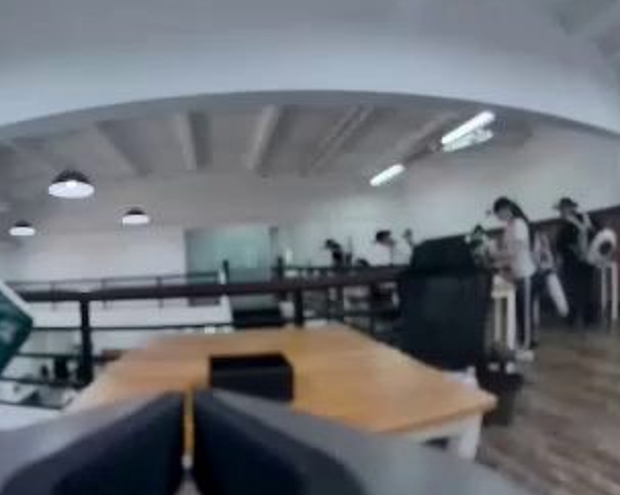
| more distant of the spot at pixel (66, 230) / the container at pixel (250, 377) | the spot at pixel (66, 230) |
| the spot at pixel (185, 140)-to-spot at pixel (395, 223) depth gap | 8.2ft |
| the spot at pixel (148, 201)-the spot at pixel (418, 268) closer to camera | the spot at pixel (418, 268) |
| the spot at pixel (23, 230) distance from viewpoint | 15.2ft |
| the spot at pixel (332, 150) z-depth | 20.4ft |
